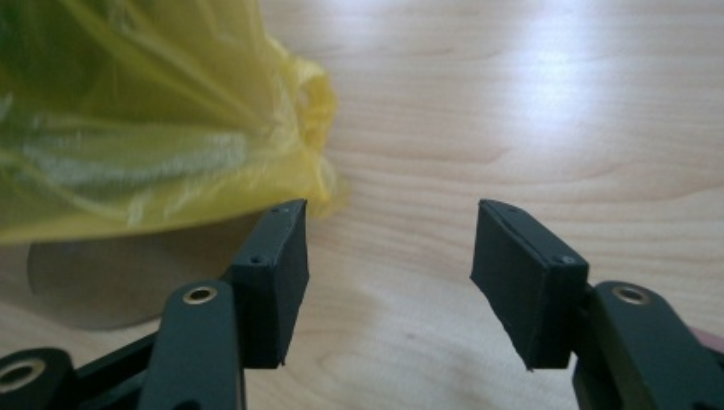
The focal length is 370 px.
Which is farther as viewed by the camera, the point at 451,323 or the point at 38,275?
the point at 38,275

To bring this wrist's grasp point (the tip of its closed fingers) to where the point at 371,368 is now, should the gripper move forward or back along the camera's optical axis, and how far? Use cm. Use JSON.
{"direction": "forward", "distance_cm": 2.5}

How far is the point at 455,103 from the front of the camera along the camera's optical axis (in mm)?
226

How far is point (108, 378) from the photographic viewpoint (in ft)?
0.20

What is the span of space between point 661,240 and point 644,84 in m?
0.11

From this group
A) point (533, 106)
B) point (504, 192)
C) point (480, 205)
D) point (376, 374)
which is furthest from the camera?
point (533, 106)

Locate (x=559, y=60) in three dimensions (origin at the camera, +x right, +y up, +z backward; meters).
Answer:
(0.129, 0.094, -0.238)

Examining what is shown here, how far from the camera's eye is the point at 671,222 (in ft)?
0.51

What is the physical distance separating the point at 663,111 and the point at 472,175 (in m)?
0.11

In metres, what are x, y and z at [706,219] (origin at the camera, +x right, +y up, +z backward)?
(0.145, -0.006, -0.154)

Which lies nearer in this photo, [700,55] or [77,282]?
[77,282]

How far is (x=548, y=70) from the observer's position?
233 millimetres

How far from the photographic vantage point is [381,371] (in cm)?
13.6

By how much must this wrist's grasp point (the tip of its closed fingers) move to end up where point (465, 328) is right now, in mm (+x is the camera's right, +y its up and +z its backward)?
(31, -39, -29)

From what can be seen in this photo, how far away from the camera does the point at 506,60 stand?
0.25 m

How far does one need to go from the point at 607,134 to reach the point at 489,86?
0.07 metres

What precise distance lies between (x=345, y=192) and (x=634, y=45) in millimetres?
212

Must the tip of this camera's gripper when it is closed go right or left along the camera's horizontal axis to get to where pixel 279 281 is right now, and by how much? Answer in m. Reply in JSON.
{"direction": "left", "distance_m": 0.025}

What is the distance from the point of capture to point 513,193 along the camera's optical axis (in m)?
0.18

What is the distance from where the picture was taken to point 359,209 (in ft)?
0.61

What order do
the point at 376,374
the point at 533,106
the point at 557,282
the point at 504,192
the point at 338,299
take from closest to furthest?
1. the point at 557,282
2. the point at 376,374
3. the point at 338,299
4. the point at 504,192
5. the point at 533,106

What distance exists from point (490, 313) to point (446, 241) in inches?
1.43

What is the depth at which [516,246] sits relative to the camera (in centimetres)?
8.1

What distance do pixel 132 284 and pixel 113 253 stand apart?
26mm

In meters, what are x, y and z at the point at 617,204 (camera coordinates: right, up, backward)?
(0.115, 0.001, -0.165)

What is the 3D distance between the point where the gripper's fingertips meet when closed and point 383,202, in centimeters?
7.4
